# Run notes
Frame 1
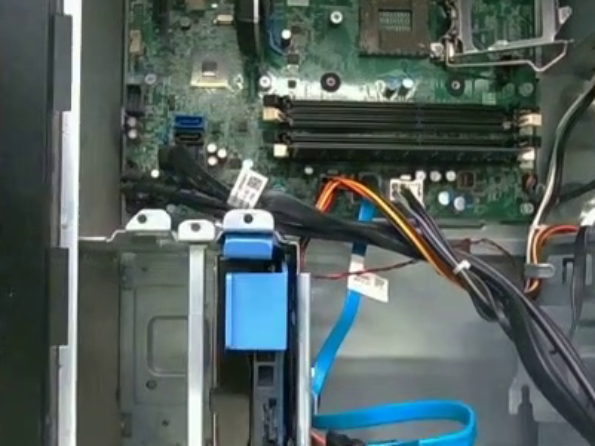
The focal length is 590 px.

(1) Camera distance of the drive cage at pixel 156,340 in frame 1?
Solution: roughly 35 centimetres
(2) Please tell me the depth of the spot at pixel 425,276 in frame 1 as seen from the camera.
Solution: roughly 37 centimetres
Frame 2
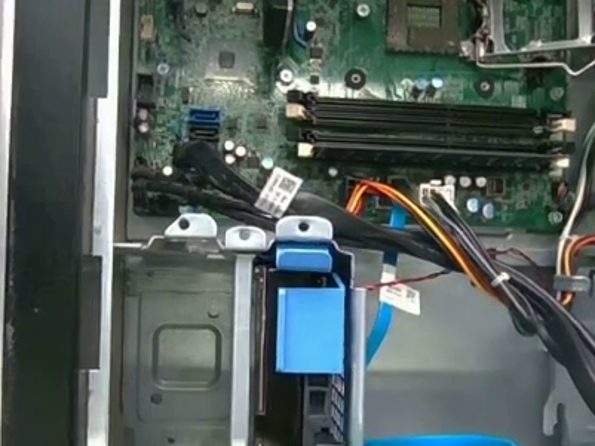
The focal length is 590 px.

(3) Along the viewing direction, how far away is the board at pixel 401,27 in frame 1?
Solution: roughly 36 centimetres
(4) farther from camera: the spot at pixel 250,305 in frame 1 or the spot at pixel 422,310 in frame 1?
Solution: the spot at pixel 422,310 in frame 1
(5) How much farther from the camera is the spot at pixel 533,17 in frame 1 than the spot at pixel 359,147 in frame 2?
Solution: 6 centimetres
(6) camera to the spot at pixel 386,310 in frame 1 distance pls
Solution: roughly 36 centimetres
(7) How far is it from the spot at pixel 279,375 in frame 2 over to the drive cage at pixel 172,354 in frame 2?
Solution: roughly 16 centimetres
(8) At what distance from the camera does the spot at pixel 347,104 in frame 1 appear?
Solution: roughly 34 centimetres
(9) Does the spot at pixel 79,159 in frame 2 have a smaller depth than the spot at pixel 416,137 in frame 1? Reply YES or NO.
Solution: YES
